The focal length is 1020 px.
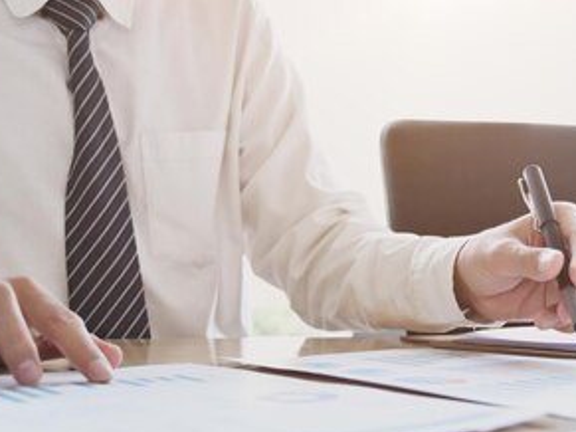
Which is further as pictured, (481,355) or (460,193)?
(460,193)

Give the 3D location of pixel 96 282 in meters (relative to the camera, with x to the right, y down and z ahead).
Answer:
(-0.23, 0.08, 1.23)

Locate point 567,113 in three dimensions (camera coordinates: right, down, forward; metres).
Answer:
(0.77, -0.28, 2.78)

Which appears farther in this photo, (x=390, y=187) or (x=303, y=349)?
(x=390, y=187)

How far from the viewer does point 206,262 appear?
4.64 ft

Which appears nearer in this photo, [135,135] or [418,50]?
[135,135]

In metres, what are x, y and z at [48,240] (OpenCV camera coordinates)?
(-0.30, 0.03, 1.30)

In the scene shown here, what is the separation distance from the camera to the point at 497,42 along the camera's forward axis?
2796 mm

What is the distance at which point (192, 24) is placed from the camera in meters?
1.49

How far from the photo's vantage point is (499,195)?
4.71 feet

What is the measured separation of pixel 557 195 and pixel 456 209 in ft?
0.53

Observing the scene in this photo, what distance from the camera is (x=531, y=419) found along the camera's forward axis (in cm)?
52

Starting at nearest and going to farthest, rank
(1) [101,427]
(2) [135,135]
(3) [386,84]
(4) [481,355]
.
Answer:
(1) [101,427] < (4) [481,355] < (2) [135,135] < (3) [386,84]

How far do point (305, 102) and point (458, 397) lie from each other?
99cm

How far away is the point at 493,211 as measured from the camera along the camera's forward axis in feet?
4.68

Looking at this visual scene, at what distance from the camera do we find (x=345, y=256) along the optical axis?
50.0 inches

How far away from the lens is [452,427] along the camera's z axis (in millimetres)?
492

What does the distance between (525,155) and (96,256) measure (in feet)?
2.08

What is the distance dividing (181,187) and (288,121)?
0.69ft

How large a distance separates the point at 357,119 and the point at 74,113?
4.73ft

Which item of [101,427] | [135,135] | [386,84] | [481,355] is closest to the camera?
[101,427]

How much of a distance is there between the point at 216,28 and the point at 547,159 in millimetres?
517

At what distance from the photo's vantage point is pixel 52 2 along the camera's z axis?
1.34 metres
